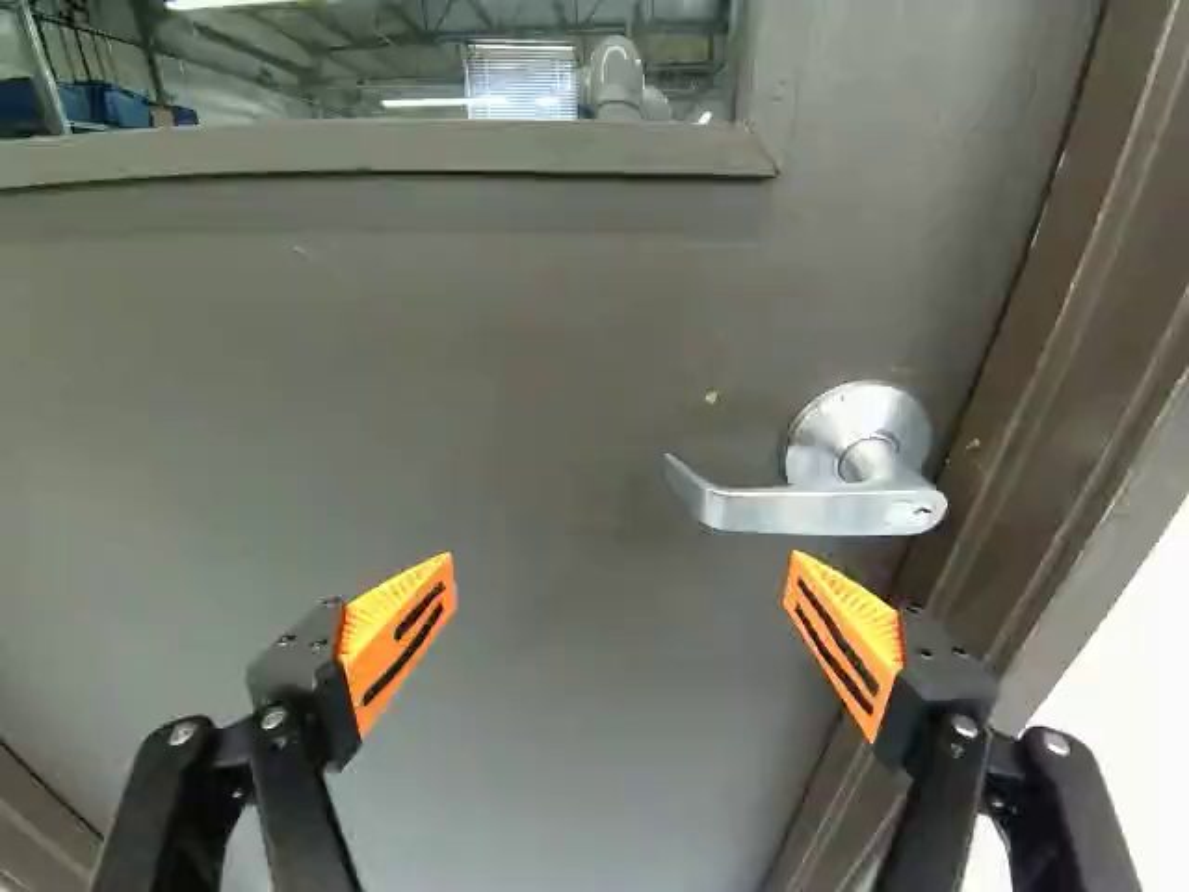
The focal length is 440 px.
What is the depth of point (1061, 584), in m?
0.22
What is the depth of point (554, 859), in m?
0.51
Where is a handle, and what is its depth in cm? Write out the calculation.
Location: (857, 446)
Opposite edges: (803, 411), (808, 534)
Size in the image = √((808 - 803)² + (534 - 411)²) = 123 px
Actual size ≈ 7.3 cm
Distance = focal length × actual size / size in the image = 440 × 7.3 / 123 = 26.1 cm
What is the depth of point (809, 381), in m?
0.26
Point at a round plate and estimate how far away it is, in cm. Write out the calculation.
Location: (861, 409)
Opposite edges: (786, 437), (928, 420)
Size in the image = √((928 - 786)² + (437 - 420)²) = 143 px
Actual size ≈ 8.4 cm
Distance = focal length × actual size / size in the image = 440 × 8.4 / 143 = 25.8 cm
